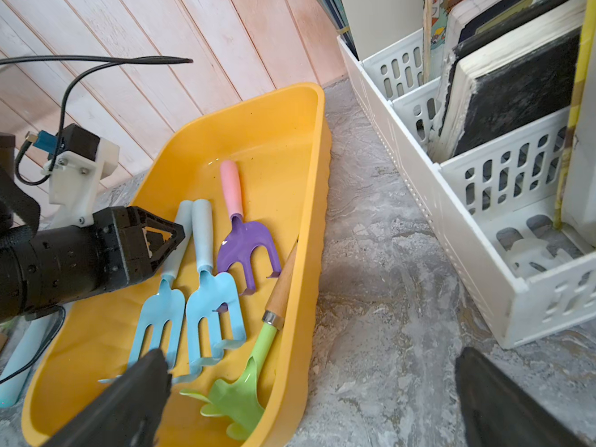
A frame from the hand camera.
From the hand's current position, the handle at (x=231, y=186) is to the left.
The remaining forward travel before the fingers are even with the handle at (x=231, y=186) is 0.288 metres.
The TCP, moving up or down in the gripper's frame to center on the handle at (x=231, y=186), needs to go 0.076 metres down.
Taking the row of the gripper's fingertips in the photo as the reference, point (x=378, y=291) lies above it.
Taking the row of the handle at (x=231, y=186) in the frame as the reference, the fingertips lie below it.
